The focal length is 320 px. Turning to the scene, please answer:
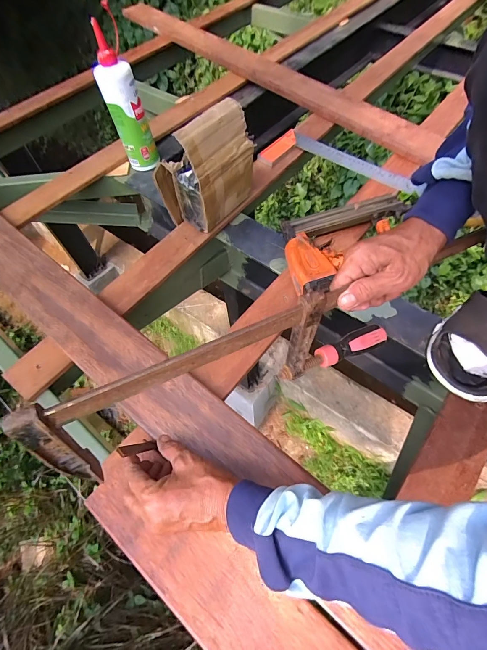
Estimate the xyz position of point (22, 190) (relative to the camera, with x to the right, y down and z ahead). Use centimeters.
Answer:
(-49.3, -30.0, 72.3)

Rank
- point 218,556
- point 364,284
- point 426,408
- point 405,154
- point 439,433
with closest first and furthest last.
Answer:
1. point 364,284
2. point 218,556
3. point 439,433
4. point 426,408
5. point 405,154

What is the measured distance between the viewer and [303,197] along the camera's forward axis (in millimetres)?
2532

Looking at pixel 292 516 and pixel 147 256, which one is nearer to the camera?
pixel 292 516

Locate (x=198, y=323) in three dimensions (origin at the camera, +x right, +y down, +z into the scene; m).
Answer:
(-0.402, -0.015, 2.929)

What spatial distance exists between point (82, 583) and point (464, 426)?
2415 mm

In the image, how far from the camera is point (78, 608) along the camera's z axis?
1.80 m

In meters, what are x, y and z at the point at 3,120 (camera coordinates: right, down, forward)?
(-0.602, -0.514, 0.811)

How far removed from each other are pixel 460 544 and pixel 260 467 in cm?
21.0

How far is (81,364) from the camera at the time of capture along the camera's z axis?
1.451ft

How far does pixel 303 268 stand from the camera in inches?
18.14

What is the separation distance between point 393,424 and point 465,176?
2.23 metres

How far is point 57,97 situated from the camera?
2.793 feet

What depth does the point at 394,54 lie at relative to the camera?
0.87 m

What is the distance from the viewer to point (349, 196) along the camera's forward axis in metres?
2.23

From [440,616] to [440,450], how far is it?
24.8 centimetres

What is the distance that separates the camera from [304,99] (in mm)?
757

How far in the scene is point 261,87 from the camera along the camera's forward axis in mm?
844

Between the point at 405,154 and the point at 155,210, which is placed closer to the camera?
the point at 405,154

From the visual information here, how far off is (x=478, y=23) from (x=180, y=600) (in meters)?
2.65

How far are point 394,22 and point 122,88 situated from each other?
1.23m

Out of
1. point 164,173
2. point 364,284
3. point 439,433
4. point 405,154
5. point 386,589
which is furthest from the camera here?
point 405,154

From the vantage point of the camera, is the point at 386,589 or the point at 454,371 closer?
the point at 386,589
